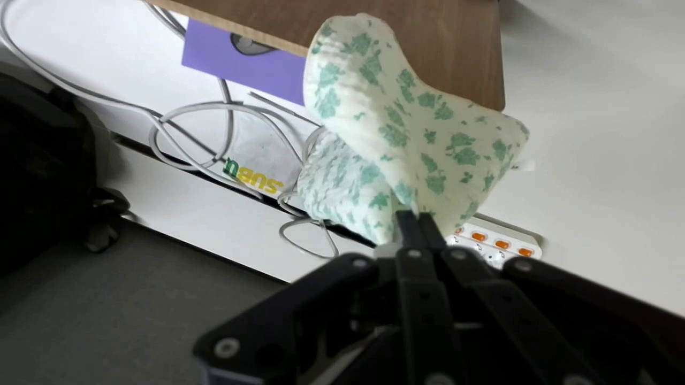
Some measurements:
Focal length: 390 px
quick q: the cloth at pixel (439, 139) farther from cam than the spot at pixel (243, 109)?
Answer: no
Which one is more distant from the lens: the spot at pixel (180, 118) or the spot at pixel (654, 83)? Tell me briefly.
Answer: Farther: the spot at pixel (180, 118)
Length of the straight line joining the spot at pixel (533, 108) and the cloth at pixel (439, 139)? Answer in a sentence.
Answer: I get 18.3 in.
